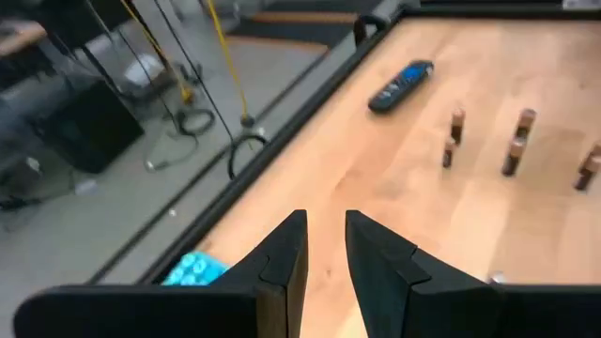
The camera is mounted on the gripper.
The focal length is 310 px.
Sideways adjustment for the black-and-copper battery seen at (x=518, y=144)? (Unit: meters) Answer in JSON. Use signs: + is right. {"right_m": 0.213}
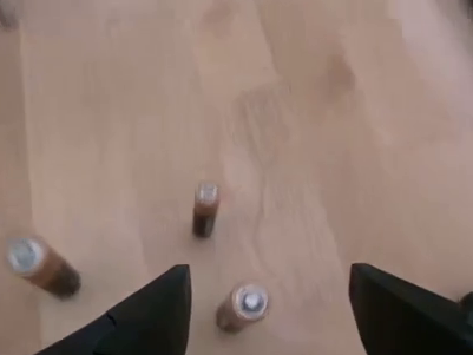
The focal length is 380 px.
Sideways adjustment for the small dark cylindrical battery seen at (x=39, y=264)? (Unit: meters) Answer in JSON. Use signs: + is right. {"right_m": -0.073}
